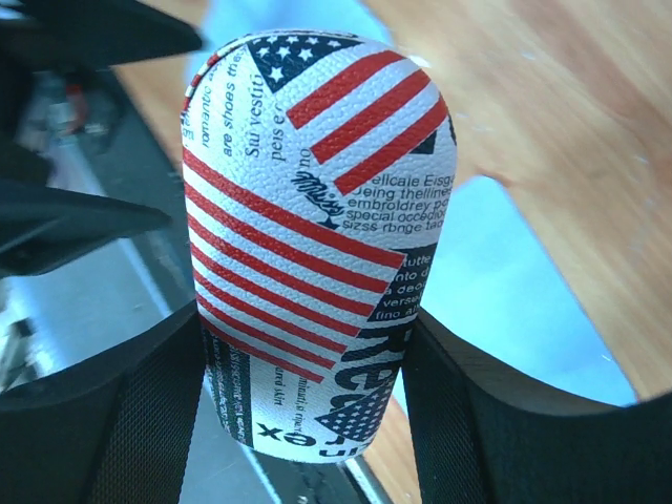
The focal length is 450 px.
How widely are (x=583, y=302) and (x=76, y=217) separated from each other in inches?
9.07

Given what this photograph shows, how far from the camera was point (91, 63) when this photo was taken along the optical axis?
8.94 inches

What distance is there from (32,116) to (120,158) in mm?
224

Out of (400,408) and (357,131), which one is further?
(400,408)

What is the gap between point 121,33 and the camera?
20.7 centimetres

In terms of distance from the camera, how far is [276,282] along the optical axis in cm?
10.4

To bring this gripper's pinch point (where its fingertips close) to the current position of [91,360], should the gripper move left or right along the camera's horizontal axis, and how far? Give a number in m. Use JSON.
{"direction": "left", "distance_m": 0.039}

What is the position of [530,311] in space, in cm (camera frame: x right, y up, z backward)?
(10.2, -3.1, -24.0)

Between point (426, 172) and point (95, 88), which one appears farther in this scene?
point (95, 88)

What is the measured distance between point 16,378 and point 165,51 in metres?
0.84

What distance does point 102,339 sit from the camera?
570 millimetres

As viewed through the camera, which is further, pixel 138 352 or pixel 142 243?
pixel 142 243

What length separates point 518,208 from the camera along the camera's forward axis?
0.756 ft

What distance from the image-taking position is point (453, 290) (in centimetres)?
26.3

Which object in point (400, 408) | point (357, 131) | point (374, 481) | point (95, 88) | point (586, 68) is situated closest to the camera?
point (357, 131)

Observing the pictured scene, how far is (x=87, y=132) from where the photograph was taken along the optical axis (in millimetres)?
451

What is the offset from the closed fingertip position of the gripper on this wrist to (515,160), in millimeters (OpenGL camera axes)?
(99, 64, -77)

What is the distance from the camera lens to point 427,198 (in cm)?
9.6

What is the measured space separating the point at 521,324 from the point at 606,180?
0.277 feet

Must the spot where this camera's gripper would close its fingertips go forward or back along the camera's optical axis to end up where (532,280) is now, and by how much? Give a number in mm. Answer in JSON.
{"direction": "forward", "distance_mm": 87}

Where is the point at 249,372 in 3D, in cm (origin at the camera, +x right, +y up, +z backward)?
(-2.4, -3.4, -12.6)

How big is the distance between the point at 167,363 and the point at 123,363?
0.053 feet

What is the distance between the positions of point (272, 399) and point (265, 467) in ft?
1.08

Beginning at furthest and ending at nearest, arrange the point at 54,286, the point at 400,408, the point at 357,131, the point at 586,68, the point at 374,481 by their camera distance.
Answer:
1. the point at 54,286
2. the point at 374,481
3. the point at 400,408
4. the point at 586,68
5. the point at 357,131

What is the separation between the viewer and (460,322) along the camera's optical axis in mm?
266

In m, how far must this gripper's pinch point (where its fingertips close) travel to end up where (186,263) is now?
0.29

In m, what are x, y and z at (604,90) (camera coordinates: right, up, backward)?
(0.116, 0.070, -0.197)
